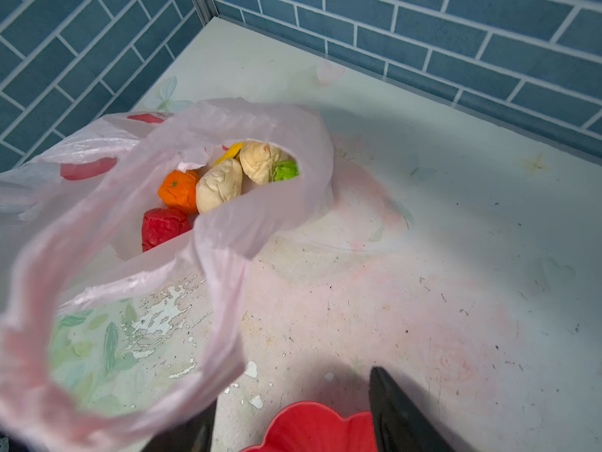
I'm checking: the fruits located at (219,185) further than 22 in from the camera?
No.
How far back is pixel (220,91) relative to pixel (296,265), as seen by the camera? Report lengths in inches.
5.4 in.
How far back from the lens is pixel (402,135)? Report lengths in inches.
16.0 in.
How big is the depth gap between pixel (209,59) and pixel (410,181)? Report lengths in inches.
5.9 in.
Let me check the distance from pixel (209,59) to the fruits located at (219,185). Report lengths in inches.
13.8 in.
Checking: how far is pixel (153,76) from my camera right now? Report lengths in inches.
22.5 in.
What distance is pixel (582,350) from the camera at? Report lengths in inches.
11.2 in.
